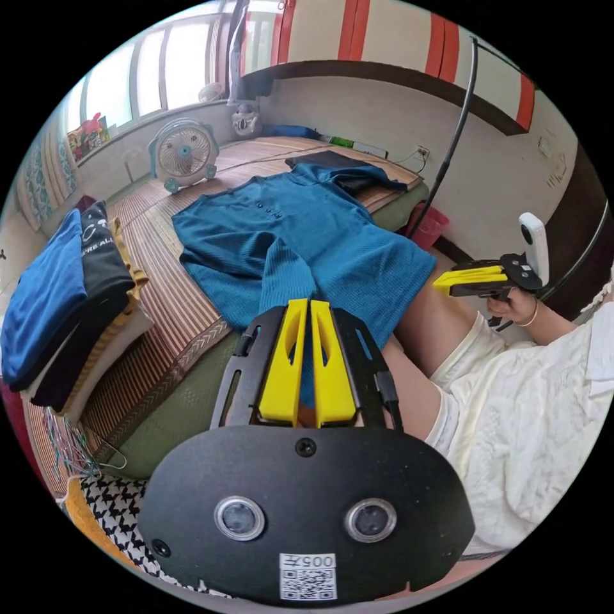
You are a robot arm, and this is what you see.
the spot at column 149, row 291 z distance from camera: 32.8 centimeters
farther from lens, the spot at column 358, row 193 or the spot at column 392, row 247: The spot at column 358, row 193
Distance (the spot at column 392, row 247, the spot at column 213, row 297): 37.0 centimeters
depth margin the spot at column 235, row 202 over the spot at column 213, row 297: 19.4 centimeters
